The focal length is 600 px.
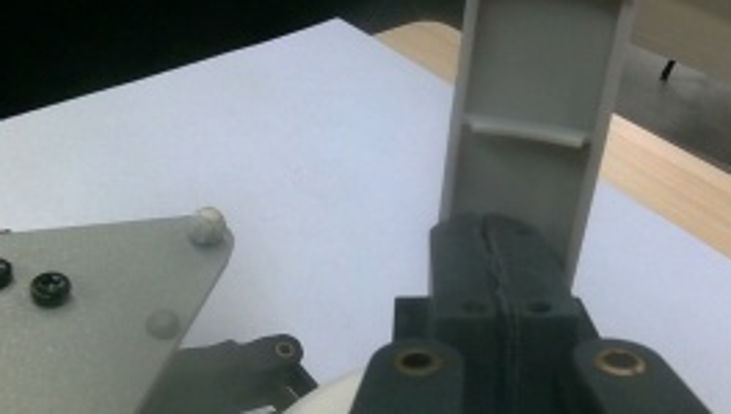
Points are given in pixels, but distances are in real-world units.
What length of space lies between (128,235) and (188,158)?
0.28m

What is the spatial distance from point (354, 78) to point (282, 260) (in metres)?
0.18

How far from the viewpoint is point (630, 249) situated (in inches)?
11.47

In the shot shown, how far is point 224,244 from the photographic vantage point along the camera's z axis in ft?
0.32

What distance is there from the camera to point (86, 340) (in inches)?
2.97

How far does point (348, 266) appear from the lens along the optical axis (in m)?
0.29

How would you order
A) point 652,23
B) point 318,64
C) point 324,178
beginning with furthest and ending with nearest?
1. point 652,23
2. point 318,64
3. point 324,178

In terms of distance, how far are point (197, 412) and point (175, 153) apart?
0.25 meters

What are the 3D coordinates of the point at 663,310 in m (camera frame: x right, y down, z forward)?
(0.137, 0.048, 0.262)

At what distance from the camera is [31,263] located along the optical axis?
8.1 centimetres

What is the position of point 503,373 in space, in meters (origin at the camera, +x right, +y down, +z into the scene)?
(0.018, 0.022, 0.077)

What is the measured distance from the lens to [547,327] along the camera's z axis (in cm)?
7.5

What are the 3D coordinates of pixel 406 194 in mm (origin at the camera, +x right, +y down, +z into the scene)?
(23, -7, 327)

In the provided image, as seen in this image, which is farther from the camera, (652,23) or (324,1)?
(652,23)

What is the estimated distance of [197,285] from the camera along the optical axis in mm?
88

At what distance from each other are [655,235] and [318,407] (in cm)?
25.9

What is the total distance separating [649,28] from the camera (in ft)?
4.37

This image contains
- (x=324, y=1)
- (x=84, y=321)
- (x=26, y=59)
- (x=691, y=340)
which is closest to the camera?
(x=84, y=321)

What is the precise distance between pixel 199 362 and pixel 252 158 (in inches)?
8.94

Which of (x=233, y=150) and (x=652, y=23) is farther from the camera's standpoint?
(x=652, y=23)

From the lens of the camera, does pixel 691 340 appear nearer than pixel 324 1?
Yes

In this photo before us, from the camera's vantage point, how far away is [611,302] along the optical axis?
0.27m
